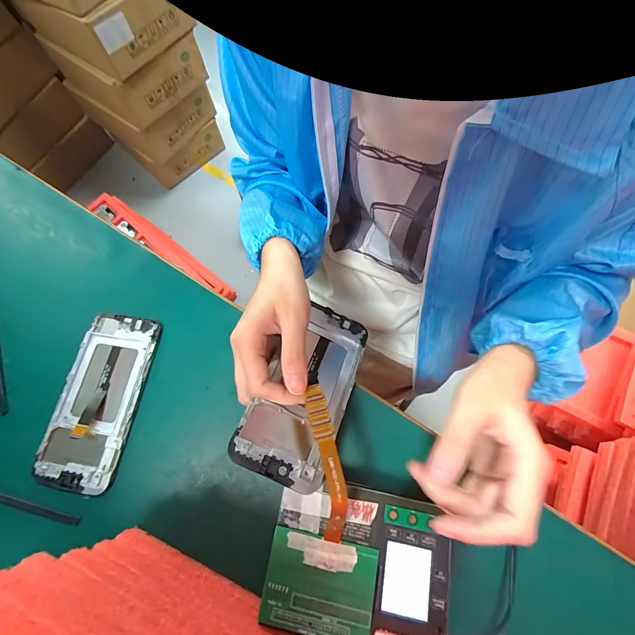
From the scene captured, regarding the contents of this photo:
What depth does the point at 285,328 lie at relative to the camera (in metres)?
0.247

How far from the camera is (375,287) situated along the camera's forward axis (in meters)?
0.438

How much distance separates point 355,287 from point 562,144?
0.290m

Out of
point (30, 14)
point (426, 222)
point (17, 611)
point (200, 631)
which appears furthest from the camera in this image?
point (30, 14)

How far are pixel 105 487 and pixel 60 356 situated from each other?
0.707 feet

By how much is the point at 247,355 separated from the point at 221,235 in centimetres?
156.6

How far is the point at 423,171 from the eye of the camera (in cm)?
27.6

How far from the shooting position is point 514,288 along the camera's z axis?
0.994ft

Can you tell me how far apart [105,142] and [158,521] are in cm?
162.3

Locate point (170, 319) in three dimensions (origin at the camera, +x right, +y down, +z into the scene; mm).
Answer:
(-329, 4, 707)

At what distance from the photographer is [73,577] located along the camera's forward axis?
0.612ft

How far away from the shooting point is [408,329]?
0.436m

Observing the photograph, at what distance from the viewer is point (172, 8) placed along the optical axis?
35.23 inches

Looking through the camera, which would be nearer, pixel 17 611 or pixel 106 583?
pixel 17 611

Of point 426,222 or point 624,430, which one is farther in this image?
point 624,430

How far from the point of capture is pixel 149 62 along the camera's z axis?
94.4 centimetres

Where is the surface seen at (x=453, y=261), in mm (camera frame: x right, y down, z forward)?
(124, -51, 287)

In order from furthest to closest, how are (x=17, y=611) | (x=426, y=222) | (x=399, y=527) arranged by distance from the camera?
1. (x=426, y=222)
2. (x=399, y=527)
3. (x=17, y=611)

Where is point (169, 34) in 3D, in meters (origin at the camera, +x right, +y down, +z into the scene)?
(-0.439, -0.840, 0.939)

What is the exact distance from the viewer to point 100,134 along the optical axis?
1.348 metres

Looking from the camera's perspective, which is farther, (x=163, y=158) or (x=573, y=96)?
(x=163, y=158)

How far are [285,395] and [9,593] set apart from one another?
0.576 feet

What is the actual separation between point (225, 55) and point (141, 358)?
1.019 ft
